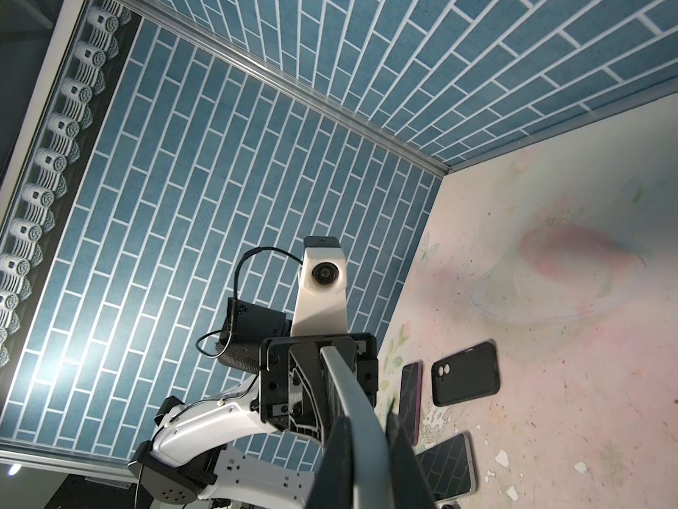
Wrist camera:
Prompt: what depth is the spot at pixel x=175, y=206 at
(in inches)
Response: 30.0 inches

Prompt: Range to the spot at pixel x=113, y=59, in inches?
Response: 28.3 inches

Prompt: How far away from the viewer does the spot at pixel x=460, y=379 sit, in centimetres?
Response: 46.1 centimetres

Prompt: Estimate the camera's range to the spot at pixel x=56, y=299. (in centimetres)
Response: 73.6 centimetres

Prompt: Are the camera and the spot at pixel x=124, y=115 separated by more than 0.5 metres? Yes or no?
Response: yes

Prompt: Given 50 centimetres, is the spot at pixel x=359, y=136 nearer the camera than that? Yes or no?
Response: no

